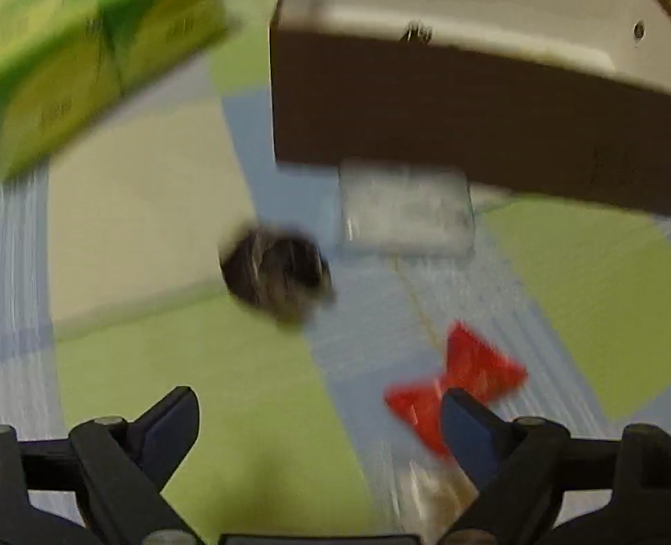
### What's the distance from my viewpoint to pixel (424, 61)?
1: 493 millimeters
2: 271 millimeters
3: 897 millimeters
2

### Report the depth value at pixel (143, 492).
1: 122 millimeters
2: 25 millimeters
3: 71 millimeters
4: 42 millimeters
3

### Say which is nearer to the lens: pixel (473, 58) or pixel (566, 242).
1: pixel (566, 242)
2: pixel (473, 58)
2

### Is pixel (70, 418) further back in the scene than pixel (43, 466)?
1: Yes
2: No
1

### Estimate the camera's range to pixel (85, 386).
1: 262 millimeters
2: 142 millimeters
1

